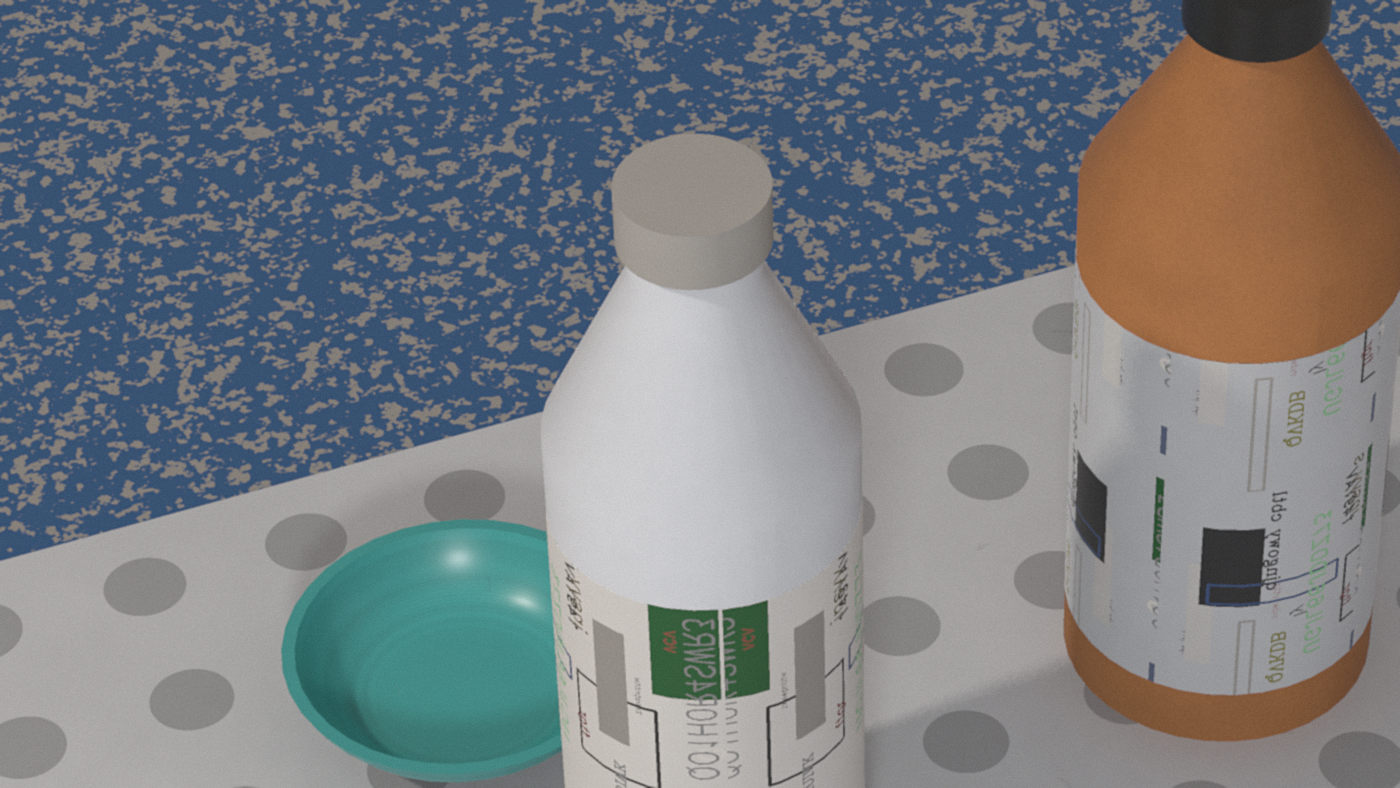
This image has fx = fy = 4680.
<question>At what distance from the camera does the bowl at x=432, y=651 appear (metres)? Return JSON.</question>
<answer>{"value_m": 1.059}</answer>
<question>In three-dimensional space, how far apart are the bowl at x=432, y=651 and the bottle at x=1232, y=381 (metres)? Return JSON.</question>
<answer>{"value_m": 0.204}</answer>
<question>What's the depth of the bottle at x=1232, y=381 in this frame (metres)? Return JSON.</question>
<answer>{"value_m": 0.964}</answer>
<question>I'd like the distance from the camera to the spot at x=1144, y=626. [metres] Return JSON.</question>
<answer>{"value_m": 1.021}</answer>
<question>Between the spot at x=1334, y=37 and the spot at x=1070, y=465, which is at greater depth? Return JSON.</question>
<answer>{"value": "spot at x=1334, y=37"}</answer>
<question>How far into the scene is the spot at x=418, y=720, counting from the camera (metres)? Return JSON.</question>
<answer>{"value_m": 1.043}</answer>
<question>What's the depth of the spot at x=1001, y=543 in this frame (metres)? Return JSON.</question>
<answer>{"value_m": 1.085}</answer>
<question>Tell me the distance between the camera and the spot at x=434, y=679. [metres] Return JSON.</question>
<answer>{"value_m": 1.052}</answer>
